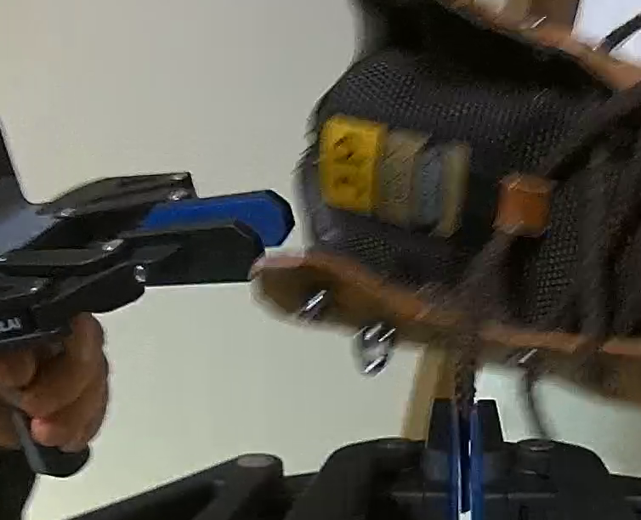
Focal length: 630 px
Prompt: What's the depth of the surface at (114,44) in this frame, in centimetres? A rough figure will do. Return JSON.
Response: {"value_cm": 166}

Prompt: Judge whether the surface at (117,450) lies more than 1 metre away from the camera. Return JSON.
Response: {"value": true}

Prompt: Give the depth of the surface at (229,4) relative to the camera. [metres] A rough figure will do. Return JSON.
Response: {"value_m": 1.70}

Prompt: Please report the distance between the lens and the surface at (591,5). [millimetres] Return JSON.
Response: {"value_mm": 386}

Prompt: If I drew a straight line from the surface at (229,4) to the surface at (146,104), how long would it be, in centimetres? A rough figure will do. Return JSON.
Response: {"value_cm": 36}

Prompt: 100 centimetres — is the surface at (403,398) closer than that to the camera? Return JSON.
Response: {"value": false}

